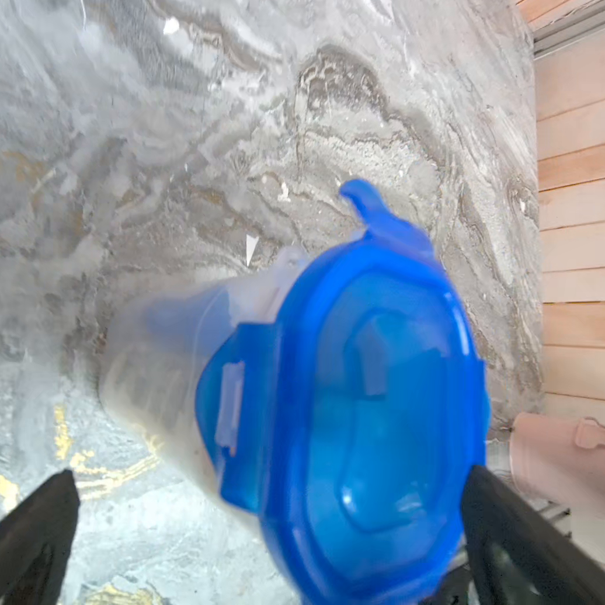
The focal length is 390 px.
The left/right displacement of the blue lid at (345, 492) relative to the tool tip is 0.7 in to the right.
